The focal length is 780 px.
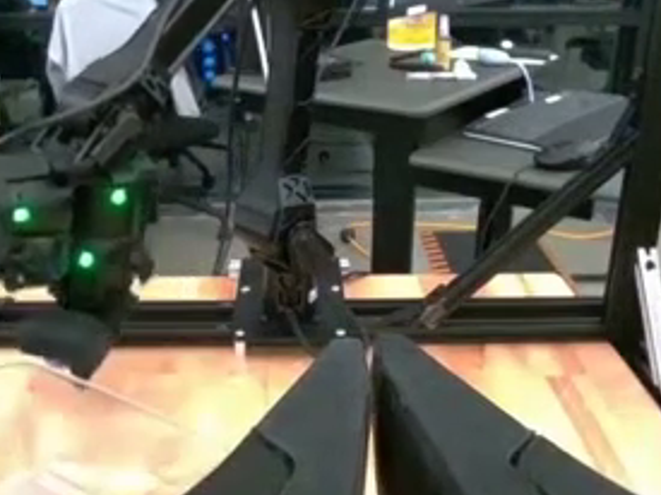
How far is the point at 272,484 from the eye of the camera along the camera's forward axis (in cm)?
6.4

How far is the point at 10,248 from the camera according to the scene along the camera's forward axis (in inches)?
23.82

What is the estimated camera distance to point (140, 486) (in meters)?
0.632

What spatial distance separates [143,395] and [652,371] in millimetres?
499

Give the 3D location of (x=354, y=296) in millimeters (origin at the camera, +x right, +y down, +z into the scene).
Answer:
(27, 59, 934)

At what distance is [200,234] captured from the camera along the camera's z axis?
308.2 cm

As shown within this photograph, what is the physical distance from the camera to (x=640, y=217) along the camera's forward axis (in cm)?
78.4

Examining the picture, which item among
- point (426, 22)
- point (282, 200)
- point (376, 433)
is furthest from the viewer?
point (426, 22)

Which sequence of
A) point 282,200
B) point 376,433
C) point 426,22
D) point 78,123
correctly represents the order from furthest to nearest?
point 426,22
point 282,200
point 78,123
point 376,433

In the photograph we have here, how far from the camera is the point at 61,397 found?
2.448 feet

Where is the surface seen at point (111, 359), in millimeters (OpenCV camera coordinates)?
(-233, 118, 817)

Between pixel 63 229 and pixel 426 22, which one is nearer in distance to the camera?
pixel 63 229

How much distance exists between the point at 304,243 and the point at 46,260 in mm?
265

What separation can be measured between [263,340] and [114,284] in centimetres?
21.8

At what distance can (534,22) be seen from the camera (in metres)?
3.475

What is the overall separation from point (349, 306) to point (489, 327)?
6.17 inches

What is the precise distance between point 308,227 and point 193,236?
7.701 ft

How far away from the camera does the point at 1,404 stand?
73.0 centimetres

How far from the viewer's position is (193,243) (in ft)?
9.853

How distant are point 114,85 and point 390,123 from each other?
727 millimetres

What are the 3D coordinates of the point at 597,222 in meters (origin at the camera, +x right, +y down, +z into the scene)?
(0.315, -0.030, 0.936)

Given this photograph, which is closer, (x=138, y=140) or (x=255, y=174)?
(x=138, y=140)

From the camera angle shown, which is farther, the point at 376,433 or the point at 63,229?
the point at 63,229
